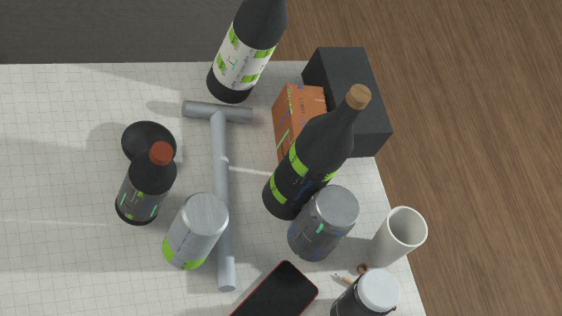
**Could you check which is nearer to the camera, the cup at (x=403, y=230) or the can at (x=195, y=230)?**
It looks like the can is nearer.

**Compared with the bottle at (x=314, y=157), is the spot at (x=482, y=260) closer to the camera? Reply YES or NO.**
NO

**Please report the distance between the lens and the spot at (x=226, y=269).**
Somewhere near 1.37 metres.

